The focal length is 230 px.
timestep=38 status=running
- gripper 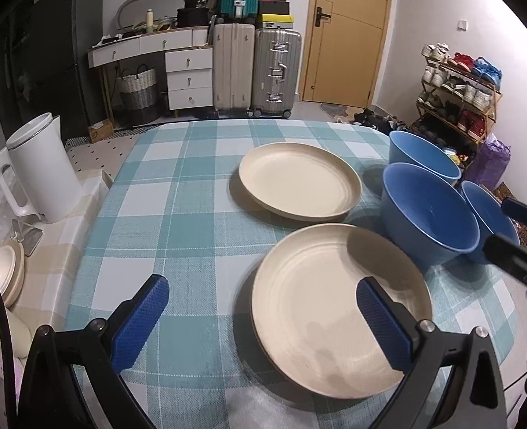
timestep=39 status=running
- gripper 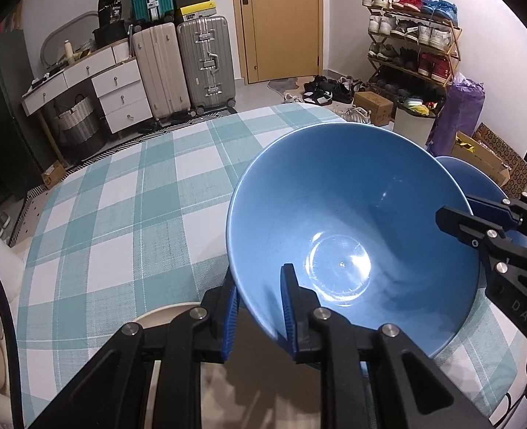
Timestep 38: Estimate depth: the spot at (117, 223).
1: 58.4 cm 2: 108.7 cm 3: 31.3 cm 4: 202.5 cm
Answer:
3
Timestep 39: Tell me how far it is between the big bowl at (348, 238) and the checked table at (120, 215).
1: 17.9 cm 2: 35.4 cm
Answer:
2
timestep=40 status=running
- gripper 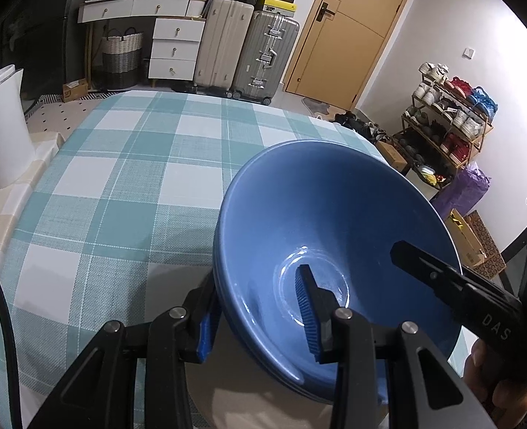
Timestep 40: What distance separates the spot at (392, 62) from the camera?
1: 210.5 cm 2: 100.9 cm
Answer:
1
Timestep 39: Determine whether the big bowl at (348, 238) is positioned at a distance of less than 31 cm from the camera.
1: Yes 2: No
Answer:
1
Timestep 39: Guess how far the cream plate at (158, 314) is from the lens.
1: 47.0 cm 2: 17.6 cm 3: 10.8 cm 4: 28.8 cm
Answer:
2
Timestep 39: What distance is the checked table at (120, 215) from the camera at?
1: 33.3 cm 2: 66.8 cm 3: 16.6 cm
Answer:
1
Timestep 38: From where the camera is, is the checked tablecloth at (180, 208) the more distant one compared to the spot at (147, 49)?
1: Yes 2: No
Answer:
2
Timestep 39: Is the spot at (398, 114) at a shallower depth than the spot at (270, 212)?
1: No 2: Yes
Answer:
1
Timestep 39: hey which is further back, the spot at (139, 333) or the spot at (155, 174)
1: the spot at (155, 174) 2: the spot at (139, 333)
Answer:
1
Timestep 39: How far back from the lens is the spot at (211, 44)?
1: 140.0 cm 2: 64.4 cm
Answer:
1
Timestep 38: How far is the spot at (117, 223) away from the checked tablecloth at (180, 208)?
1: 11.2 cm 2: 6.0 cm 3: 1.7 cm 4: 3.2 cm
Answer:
1
